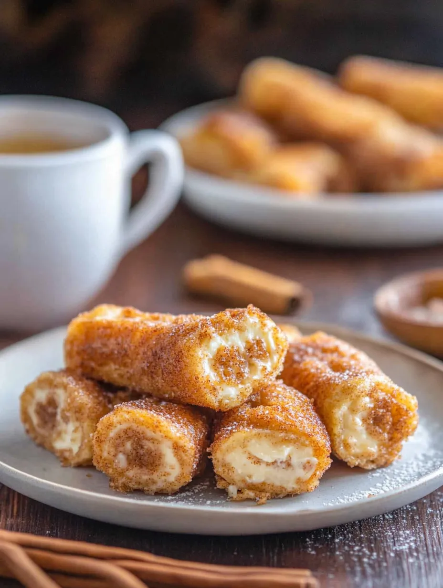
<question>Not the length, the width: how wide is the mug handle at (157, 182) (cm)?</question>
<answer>2.8cm or so.</answer>
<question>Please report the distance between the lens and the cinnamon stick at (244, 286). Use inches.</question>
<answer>24.9in or so.</answer>
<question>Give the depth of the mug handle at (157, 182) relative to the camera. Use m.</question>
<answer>Its depth is about 0.642m.</answer>
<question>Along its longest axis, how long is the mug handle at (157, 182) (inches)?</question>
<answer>Maybe 2.3in.</answer>
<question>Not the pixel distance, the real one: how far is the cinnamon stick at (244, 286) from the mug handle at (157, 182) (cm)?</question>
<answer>roughly 6.8cm</answer>
